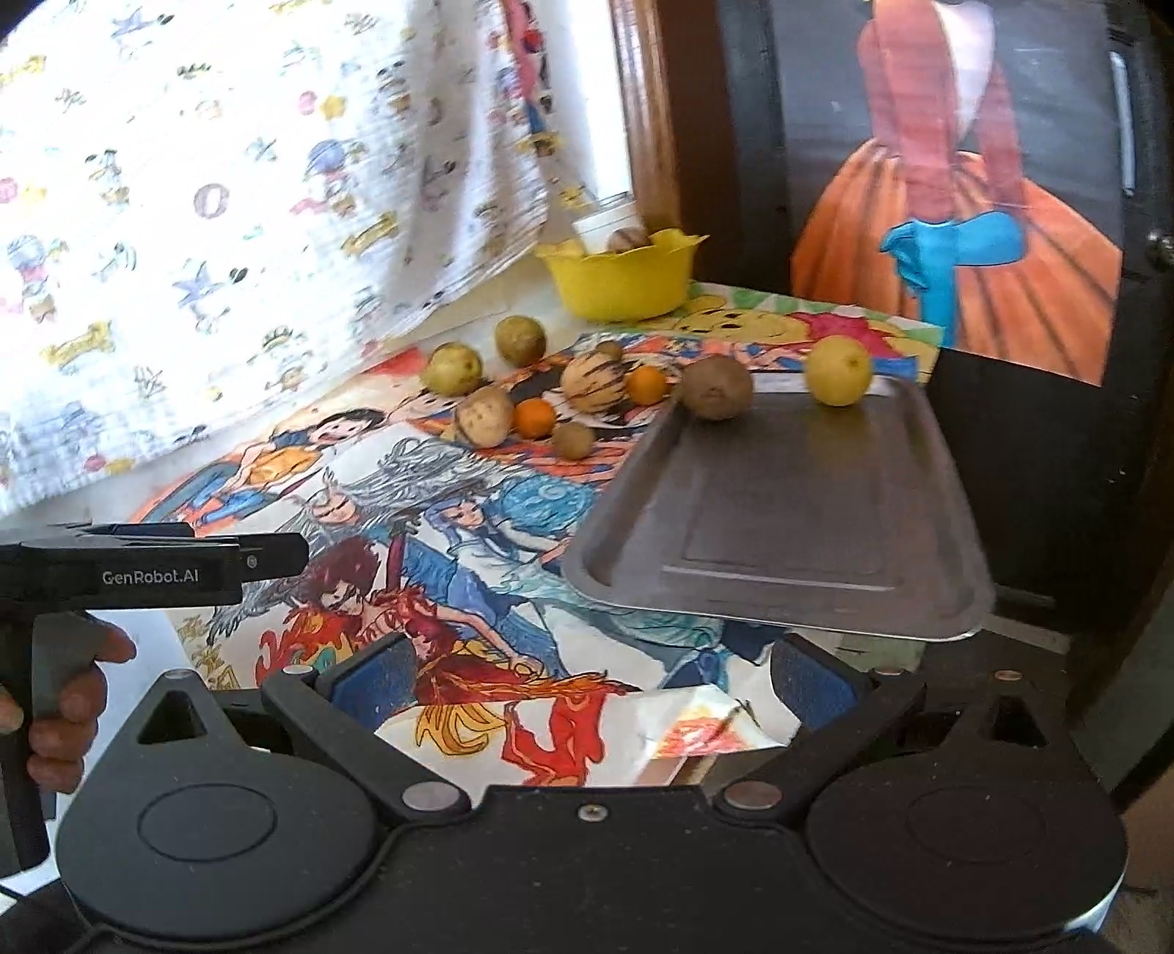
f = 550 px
To grasp the brown kiwi, the gripper must open about 0.055 meters.
Measured point to point, the yellow plastic bowl near [624, 283] and the smooth metal tray near [793, 529] are 0.422 meters apart.
The depth of the yellow plastic bowl is 0.598 meters.
